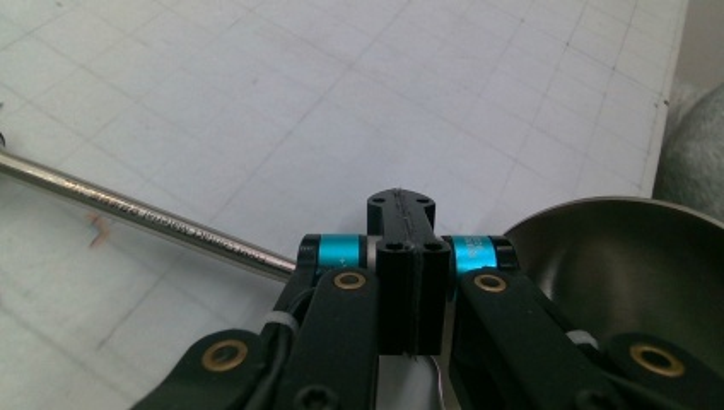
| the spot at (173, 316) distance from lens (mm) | 94 |
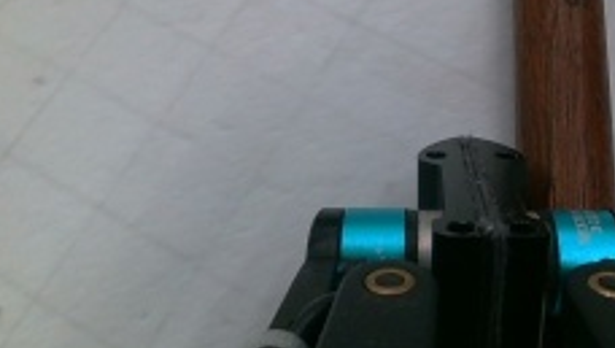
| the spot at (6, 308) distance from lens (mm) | 119 |
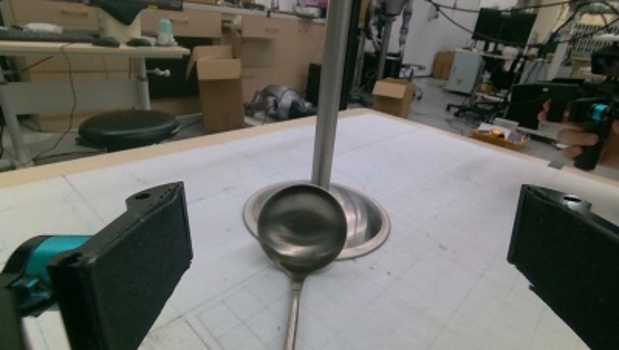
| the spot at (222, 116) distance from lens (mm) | 2434 |
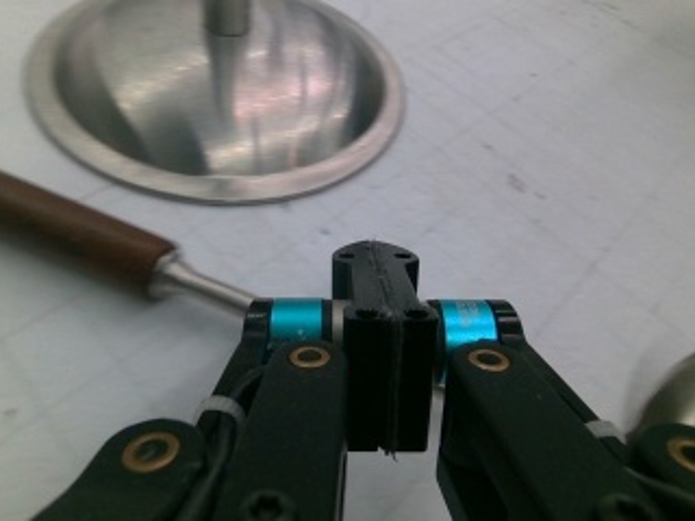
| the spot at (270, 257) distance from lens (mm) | 144 |
